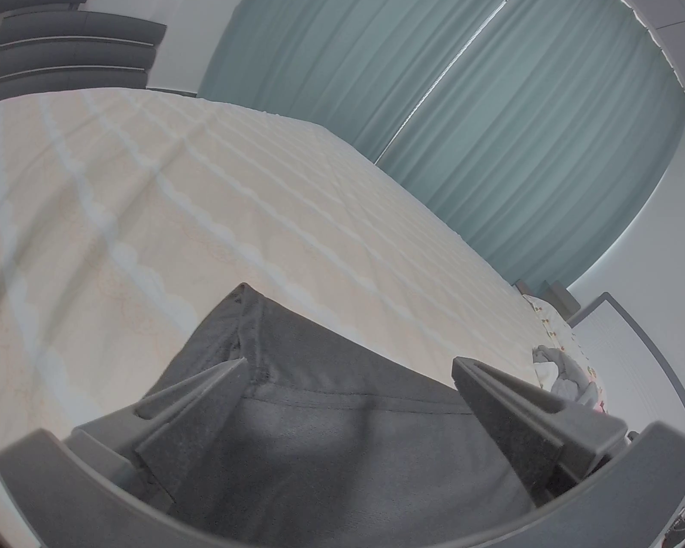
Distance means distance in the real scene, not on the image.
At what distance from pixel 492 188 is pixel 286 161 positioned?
4.249 ft

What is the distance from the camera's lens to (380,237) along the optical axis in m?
0.36

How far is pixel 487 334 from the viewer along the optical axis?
360 mm

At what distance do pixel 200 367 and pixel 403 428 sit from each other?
0.14m

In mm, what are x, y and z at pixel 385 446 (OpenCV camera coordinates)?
(27, 114, 125)

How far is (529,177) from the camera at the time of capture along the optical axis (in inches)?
39.45

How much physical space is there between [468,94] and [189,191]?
56.51 inches

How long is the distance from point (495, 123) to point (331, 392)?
149.3 cm

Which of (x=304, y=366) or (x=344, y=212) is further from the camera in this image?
(x=344, y=212)

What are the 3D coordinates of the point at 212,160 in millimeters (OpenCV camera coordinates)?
(-164, -138, 234)

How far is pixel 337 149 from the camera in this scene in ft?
2.37

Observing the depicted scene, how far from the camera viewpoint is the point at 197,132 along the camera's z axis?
25.5 centimetres

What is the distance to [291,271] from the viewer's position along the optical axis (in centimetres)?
19.3

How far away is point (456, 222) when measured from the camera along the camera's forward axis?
1.28 meters

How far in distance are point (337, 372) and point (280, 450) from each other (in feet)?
0.21

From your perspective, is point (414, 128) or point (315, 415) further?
point (414, 128)

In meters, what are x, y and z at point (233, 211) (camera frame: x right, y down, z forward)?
(-0.107, -0.060, 0.200)

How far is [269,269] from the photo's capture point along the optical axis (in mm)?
180

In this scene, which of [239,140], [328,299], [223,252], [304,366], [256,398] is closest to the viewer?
[256,398]

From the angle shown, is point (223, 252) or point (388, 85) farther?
point (388, 85)

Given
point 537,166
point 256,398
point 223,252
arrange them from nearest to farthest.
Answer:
1. point 256,398
2. point 223,252
3. point 537,166

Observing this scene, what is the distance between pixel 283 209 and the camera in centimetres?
25.4

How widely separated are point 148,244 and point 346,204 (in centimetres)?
30.9
